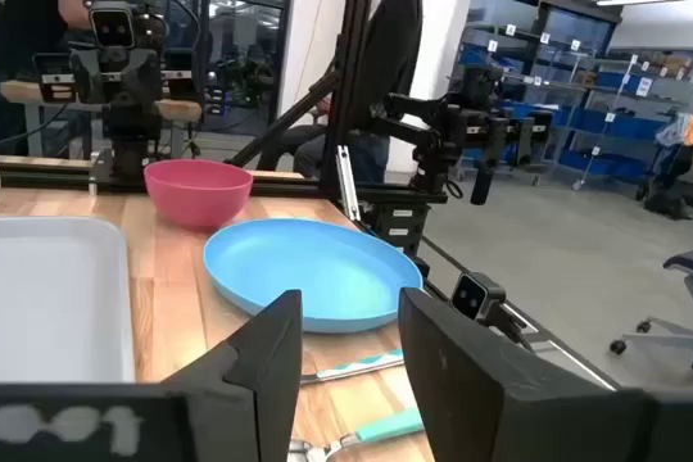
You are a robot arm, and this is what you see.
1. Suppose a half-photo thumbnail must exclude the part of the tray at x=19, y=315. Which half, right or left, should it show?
Right.
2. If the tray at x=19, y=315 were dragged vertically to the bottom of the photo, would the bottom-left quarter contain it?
Yes.
